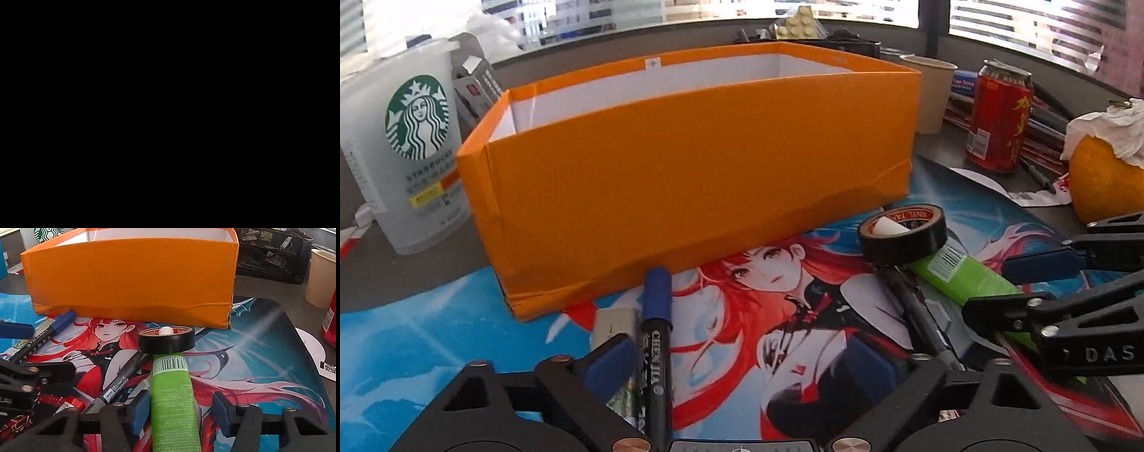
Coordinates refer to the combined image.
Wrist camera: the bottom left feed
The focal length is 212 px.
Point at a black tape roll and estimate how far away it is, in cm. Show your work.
Pixel: (166, 339)
Endpoints: (138, 342), (195, 338)
Span in pixels = √((195 − 138)² + (342 − 338)²) = 57 px
Actual span ≈ 5.2 cm
Distance from the camera = focal length × actual span ÷ span in pixels = 212 × 5.2 ÷ 57 = 19.3 cm
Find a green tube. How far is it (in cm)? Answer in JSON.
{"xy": [173, 407], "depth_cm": 12.7}
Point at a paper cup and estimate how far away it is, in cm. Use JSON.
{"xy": [323, 280], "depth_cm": 28.1}
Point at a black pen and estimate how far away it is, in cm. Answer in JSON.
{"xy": [124, 373], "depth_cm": 18.3}
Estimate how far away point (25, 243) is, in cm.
34.1
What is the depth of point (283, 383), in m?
0.18
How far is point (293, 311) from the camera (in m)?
0.29
